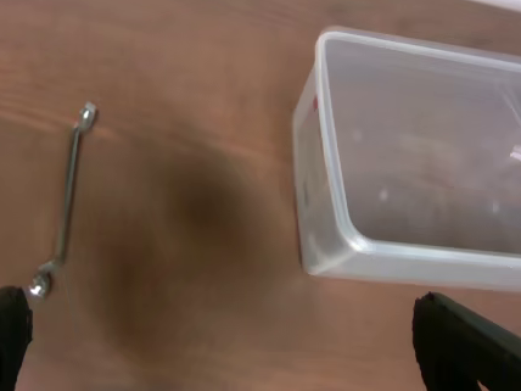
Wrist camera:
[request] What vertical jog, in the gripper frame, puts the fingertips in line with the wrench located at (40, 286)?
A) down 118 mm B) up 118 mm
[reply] A) down 118 mm
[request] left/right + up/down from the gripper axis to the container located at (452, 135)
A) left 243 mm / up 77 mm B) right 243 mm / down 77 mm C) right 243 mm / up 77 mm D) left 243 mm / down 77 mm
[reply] B) right 243 mm / down 77 mm
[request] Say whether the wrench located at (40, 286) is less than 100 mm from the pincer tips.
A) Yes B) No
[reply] B) No
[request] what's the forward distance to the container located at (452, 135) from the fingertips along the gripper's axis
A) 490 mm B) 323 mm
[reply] B) 323 mm
